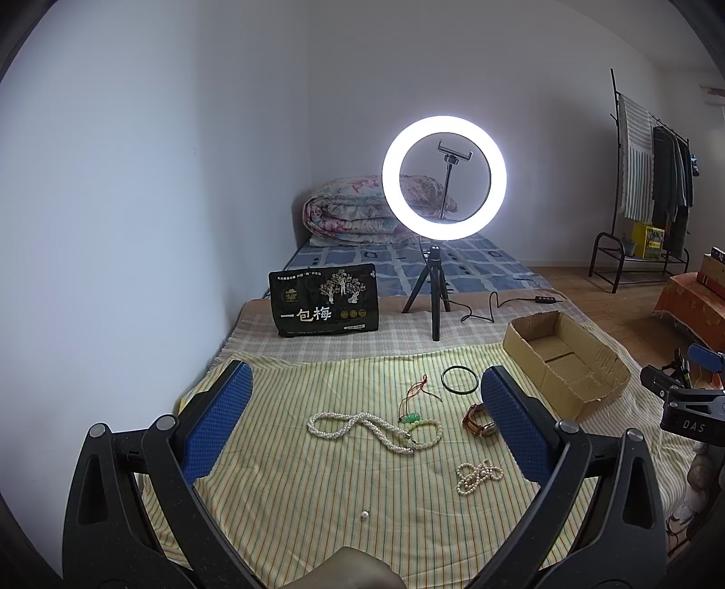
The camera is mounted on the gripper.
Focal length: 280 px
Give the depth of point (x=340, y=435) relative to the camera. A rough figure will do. Around 0.4 m.
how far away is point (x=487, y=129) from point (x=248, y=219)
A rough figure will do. Around 1.6 m.
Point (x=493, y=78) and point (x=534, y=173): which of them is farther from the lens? Point (x=534, y=173).
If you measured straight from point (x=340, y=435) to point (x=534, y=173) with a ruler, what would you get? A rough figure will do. Around 2.0 m.
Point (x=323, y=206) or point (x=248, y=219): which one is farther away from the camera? Point (x=323, y=206).
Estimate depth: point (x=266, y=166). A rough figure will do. Around 0.9 m.
